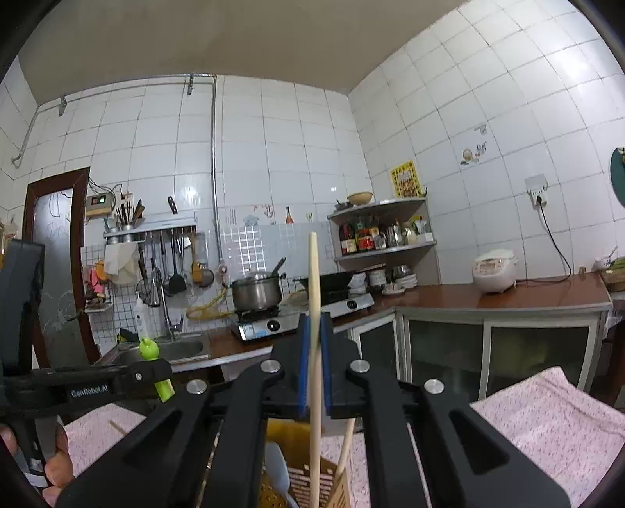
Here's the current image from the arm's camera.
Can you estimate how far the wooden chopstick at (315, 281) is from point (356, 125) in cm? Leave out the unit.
236.7
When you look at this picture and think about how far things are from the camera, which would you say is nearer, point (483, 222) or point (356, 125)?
point (483, 222)
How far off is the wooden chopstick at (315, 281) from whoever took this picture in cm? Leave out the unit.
13.2
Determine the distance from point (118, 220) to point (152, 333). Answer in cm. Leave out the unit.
67.0
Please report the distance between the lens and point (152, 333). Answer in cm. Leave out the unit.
109.3
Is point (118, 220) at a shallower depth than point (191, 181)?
Yes
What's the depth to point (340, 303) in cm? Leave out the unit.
115.7
